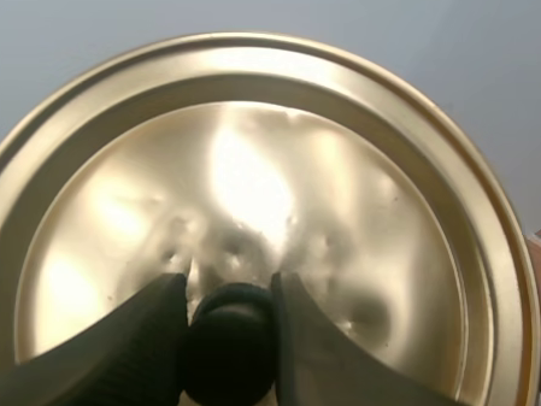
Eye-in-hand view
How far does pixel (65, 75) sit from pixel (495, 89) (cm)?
Roughly 43.7 cm
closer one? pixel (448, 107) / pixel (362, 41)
Pixel (362, 41)
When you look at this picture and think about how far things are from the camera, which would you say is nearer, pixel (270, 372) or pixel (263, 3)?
Pixel (270, 372)
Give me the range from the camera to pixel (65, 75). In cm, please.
Roughly 32.7 cm
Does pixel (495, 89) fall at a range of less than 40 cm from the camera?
No
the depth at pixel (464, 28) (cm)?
Roughly 45.2 cm
